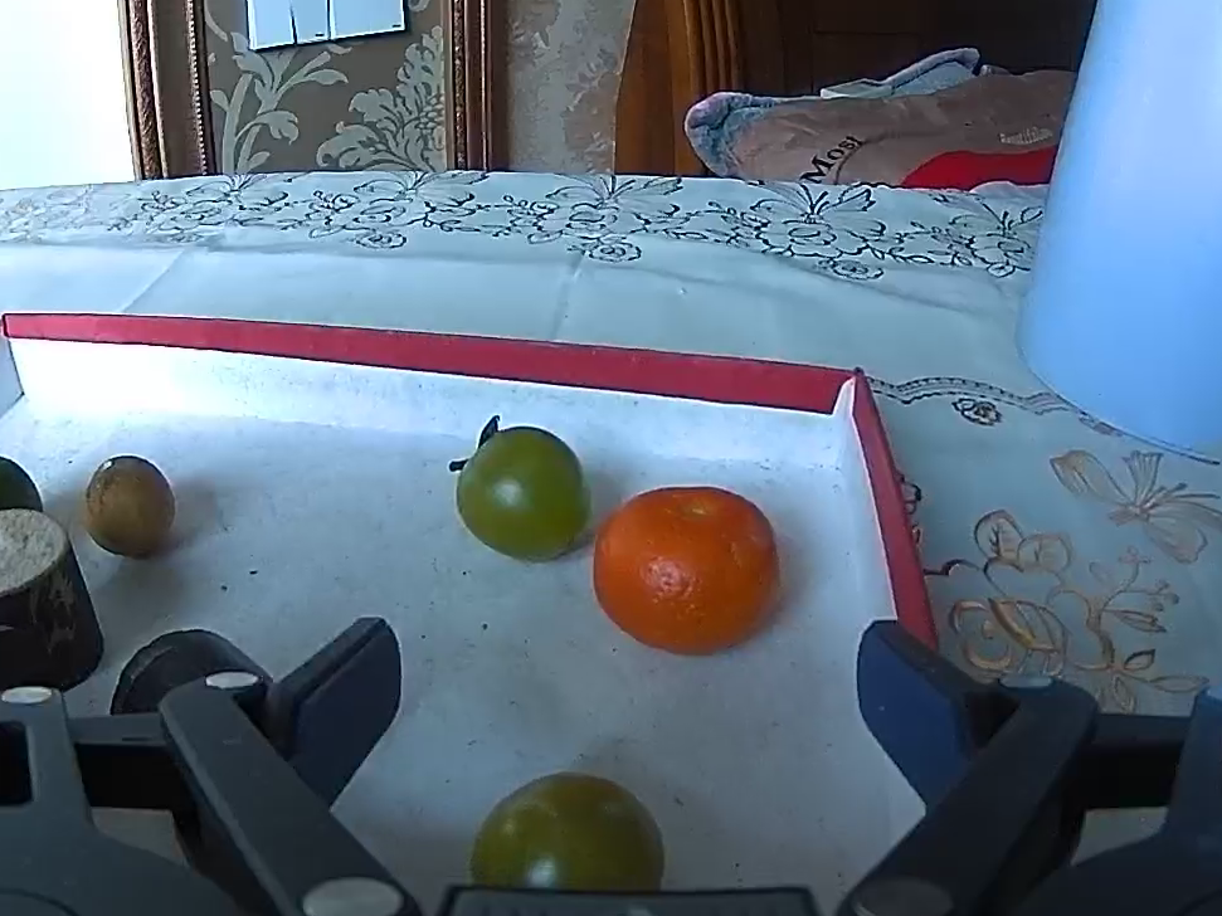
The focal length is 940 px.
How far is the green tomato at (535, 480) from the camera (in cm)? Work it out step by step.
Real span: about 3.4 cm
Endpoints: (482, 544), (566, 444)
Span in pixels = sqrt((566 - 482)^2 + (544 - 444)^2) = 131 px
Distance from the camera = focal length * real span / span in pixels = 940 * 3.4 / 131 = 24.4 cm
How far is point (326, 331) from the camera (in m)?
0.295
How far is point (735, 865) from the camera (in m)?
0.168
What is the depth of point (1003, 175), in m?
1.036
